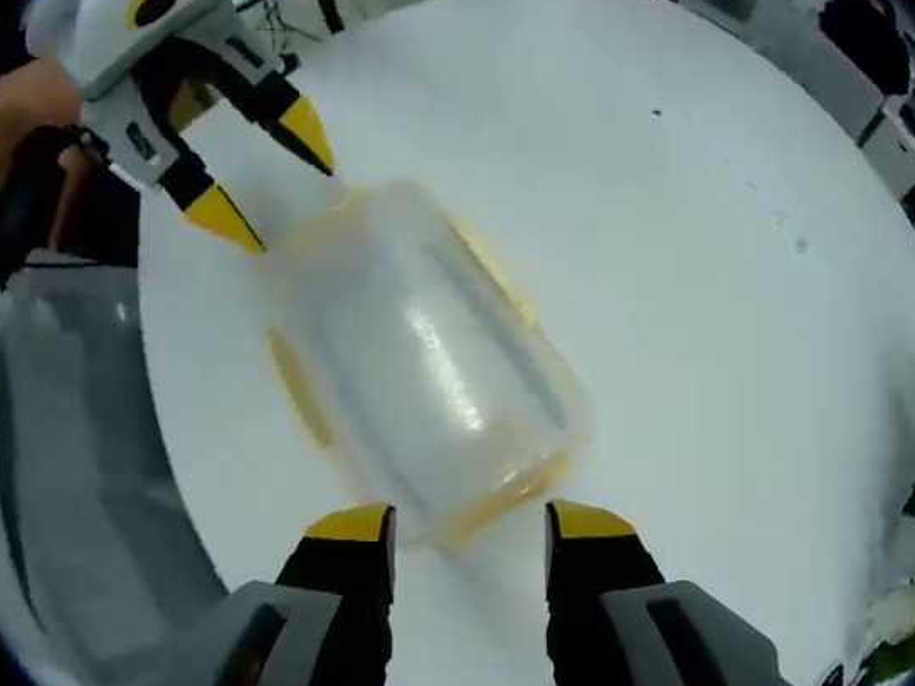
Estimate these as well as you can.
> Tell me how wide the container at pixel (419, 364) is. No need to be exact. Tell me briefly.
The real-world width of the container at pixel (419, 364) is close to 167 millimeters.
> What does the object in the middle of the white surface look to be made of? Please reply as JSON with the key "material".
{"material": "translucent plastic"}
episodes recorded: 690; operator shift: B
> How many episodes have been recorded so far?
So far, 690 episodes have been recorded.
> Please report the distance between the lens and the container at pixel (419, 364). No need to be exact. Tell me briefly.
Along the camera's viewing axis, the container at pixel (419, 364) is 225 millimeters out.
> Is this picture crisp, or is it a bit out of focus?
Rather soft and blurry
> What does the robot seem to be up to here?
Two grippers seem to be getting ready to handle the object lying on the white surface.
